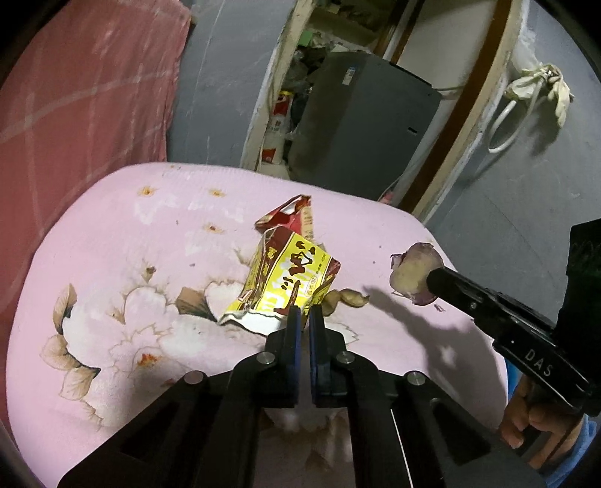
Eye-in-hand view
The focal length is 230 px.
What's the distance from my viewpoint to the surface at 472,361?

152 mm

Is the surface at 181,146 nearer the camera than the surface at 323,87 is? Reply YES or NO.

YES

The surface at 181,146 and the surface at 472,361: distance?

699 mm

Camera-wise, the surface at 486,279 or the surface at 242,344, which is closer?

the surface at 242,344

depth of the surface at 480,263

692 mm

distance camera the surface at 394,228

275 mm

